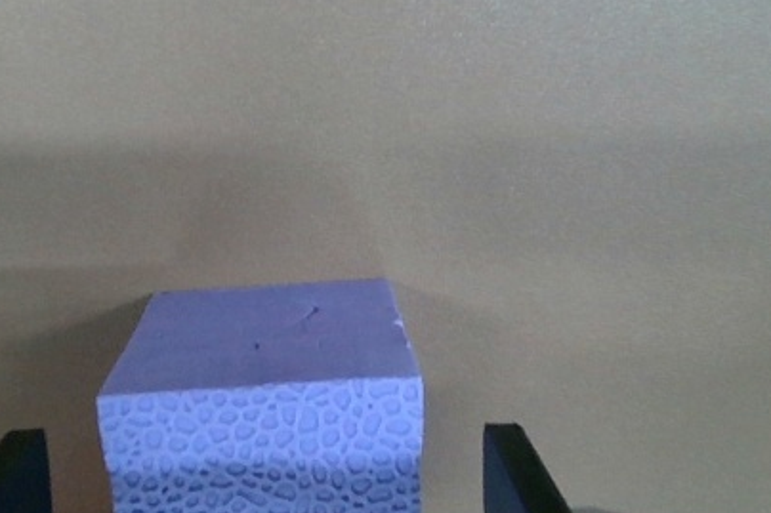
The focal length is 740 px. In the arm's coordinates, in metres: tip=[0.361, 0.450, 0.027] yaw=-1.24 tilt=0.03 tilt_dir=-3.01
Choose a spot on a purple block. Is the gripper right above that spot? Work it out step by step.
Purple block: pixel (264, 471)
Going straight down, the gripper lands at: (266, 439)
Offset right in the picture ≈ 0.003 m
Offset up in the picture ≈ 0.011 m (measured in the arm's xy plane; from this camera angle, the point appears below the landing spot)
Picture right, in the arm's axes = (cos(yaw), sin(yaw)) = (cos(-1.24), sin(-1.24)) = (0.325, -0.946)
Picture up, in the arm's axes = (-sin(yaw), cos(yaw)) = (0.946, 0.325)
Move = offset right × picture right + offset up × picture up = 0.003 × (0.325, -0.946) + 0.011 × (0.946, 0.325) = (0.011, 0.001) m
Goal = tip + move = (0.361, 0.450) + (0.011, 0.001) = (0.372, 0.451) m
Length of the move = √(0.011² + 0.001²) = 0.011 m
Lined up (within 0.02 m)? 0.011 < 0.02, so yes
